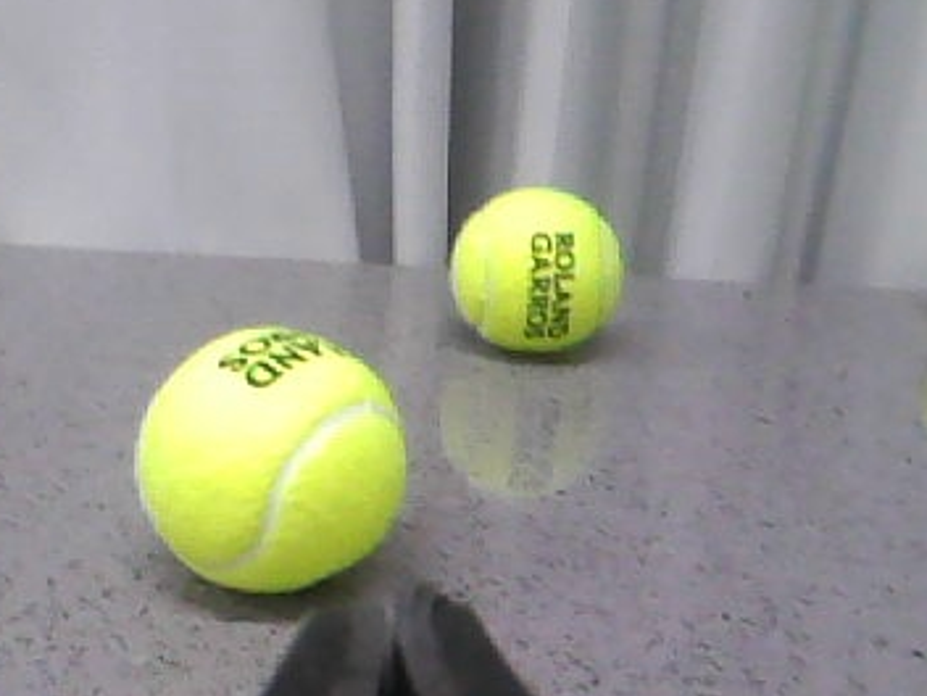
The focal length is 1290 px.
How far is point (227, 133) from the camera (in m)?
0.633
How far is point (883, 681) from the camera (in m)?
0.307
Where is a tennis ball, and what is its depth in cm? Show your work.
Location: (269, 462)
Endpoints: (150, 519), (390, 398)
Span in the image = √((390 − 150)² + (519 − 398)²) = 269 px
True span ≈ 6.6 cm
Distance = focal length × true span ÷ span in the image = 1290 × 6.6 ÷ 269 = 31.7 cm
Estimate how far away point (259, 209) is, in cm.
64.7
